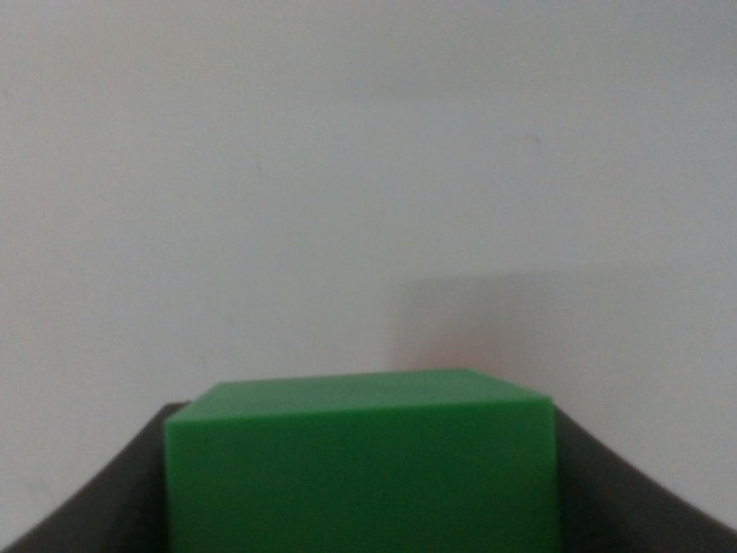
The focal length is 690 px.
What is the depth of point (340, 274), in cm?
28.6
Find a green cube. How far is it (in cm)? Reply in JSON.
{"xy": [387, 461], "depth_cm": 9.8}
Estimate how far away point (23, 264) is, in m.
0.285
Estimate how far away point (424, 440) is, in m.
0.099
